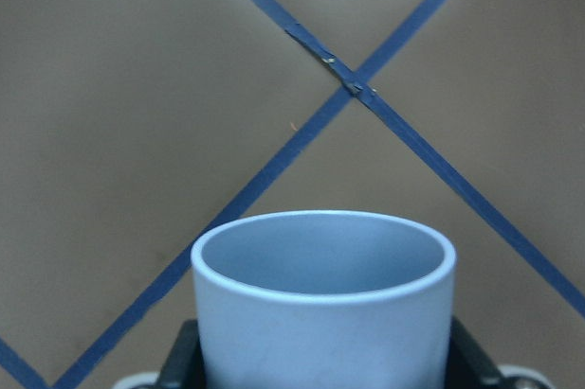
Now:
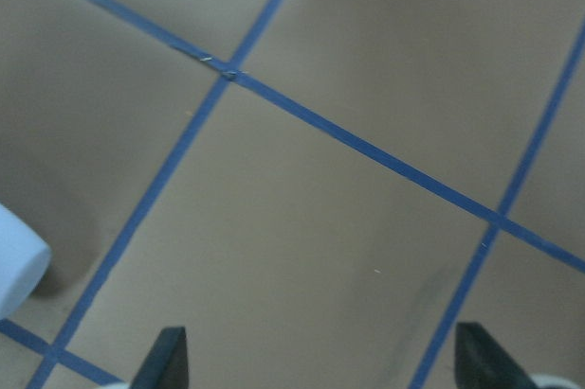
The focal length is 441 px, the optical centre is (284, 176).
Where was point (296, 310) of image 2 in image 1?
out of view
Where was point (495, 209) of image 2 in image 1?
out of view
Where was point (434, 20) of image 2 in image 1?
out of view
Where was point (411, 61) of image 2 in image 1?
out of view
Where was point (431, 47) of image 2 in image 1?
out of view
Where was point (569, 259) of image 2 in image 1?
out of view
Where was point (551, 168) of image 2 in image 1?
out of view
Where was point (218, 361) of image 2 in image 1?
out of view
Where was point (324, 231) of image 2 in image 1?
hidden
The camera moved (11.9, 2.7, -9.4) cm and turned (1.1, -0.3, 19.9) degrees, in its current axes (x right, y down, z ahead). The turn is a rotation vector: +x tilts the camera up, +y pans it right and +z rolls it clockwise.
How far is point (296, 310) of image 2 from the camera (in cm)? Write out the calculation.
Same point in image 1: out of view, so can't triangulate
Depth by eye: about 34.1 cm
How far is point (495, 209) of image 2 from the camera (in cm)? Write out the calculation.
Same point in image 1: out of view, so can't triangulate
Depth by eye: about 36.0 cm
